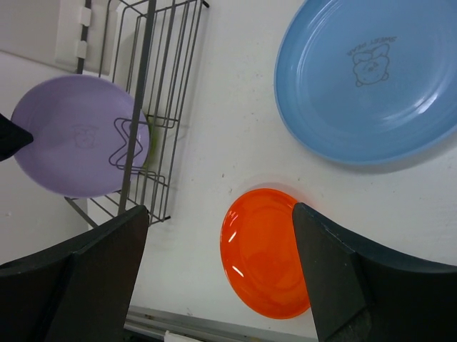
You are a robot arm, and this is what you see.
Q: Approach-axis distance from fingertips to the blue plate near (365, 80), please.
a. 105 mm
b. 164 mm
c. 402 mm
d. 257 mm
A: b.
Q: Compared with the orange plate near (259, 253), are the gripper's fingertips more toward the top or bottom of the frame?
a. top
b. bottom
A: a.
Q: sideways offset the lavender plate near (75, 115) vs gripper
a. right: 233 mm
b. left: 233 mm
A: b.
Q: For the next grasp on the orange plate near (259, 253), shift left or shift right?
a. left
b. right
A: b.
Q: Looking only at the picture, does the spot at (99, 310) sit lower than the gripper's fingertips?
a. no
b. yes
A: b.
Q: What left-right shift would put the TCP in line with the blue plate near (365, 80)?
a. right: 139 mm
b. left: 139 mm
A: a.
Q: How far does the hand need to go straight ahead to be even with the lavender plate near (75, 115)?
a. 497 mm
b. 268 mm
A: b.
